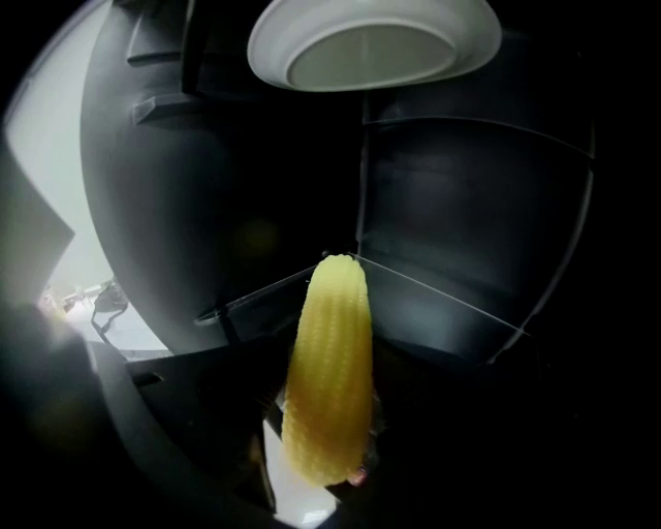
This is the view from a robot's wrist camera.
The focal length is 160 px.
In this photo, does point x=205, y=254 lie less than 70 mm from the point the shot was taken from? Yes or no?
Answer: No
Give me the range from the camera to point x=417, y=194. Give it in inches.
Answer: It's about 7.1 in away.
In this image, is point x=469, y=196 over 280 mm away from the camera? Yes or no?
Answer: No
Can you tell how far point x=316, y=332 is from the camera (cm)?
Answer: Point x=316, y=332 sits about 8.8 cm away.
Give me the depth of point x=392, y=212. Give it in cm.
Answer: I'd say 21.0 cm.
